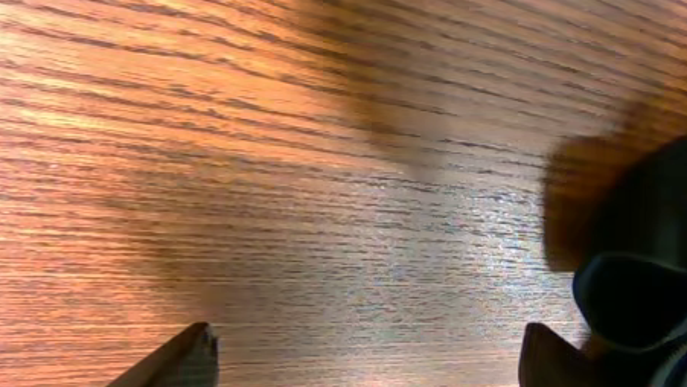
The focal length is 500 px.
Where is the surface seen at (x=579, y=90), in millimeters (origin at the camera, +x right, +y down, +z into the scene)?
(49, -22, 100)

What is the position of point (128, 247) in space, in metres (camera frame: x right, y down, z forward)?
(-0.041, 0.010, 0.097)

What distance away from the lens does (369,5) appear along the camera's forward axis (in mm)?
78

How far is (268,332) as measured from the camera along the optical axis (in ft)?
0.40

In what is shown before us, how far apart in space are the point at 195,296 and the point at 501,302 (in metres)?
0.08

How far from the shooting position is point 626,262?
0.396 ft

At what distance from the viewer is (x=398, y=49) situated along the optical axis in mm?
84

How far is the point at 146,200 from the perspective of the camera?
0.09 m

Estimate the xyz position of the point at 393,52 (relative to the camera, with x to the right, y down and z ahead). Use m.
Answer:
(0.009, -0.025, 0.085)

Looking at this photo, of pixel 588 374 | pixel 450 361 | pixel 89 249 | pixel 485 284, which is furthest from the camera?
pixel 450 361

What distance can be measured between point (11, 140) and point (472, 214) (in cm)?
9.0

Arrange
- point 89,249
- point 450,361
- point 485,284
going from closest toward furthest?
point 89,249 < point 485,284 < point 450,361

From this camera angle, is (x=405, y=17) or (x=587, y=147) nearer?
(x=405, y=17)

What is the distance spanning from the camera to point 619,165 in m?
0.12

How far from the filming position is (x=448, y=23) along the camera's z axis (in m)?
0.08

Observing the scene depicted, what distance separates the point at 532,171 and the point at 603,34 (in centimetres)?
3.3

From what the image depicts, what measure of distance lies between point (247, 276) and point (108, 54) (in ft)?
0.18

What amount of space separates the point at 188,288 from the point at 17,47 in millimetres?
56

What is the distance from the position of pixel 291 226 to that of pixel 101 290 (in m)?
0.04

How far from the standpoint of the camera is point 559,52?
0.09 metres

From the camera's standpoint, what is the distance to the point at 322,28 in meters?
0.08

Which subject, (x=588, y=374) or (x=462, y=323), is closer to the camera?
(x=588, y=374)

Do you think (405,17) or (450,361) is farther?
(450,361)
